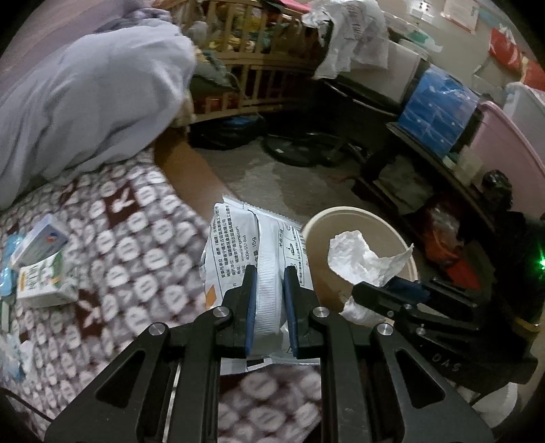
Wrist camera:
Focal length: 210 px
Q1. Between the spot at pixel (246, 283) and the spot at pixel (122, 342), how far is it? (Unit: inches) Answer in a sentence.
A1. The distance separating the spot at pixel (122, 342) and the spot at pixel (246, 283) is roughly 5.9 inches.

Q2. What's the z-distance of the spot at pixel (122, 342) from the camera? (Unit: inches) Answer in a sentence.
A2. The spot at pixel (122, 342) sits 5.2 inches from the camera.

Q3. Work out how far the spot at pixel (349, 77) is from the spot at pixel (379, 70). (Unit: inches) Answer in a sentence.
A3. Measured in 3D, the distance from the spot at pixel (349, 77) to the spot at pixel (379, 70) is 7.1 inches.

Q4. What is the depth value of the spot at pixel (239, 250)? (Unit: inches) Answer in a sentence.
A4. By my estimate, the spot at pixel (239, 250) is 5.1 inches from the camera.

Q5. From the camera, how far is the spot at pixel (349, 77)? (Unit: inches) Answer in a sentence.
A5. The spot at pixel (349, 77) is at a depth of 34.1 inches.

Q6. What is the distance between the camera and the spot at pixel (124, 173)? (Unit: inches) Answer in a sentence.
A6. The camera is separated from the spot at pixel (124, 173) by 9.7 inches.

